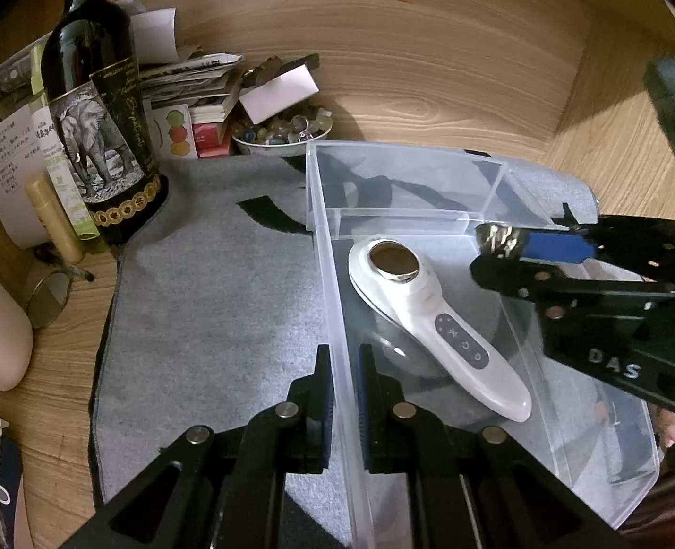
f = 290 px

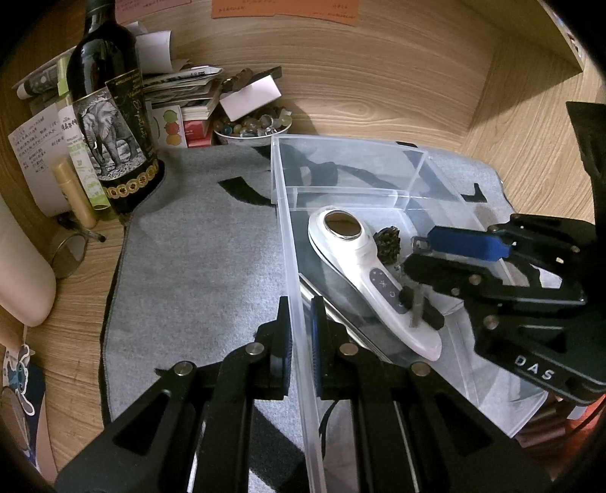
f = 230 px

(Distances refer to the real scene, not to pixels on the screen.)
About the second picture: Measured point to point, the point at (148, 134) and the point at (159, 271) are 12.8 centimeters apart.
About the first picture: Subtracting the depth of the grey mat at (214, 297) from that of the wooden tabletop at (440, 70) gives 11.1 centimeters.
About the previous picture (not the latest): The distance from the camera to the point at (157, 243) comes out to 19.2 centimeters.
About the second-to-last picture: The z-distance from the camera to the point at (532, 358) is 17.0 centimeters.
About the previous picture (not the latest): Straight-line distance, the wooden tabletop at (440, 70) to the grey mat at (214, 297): 37.3 centimeters.
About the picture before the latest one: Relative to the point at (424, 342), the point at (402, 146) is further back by 2.7 centimeters.
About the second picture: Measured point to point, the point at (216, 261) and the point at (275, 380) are 13.9 centimeters apart.
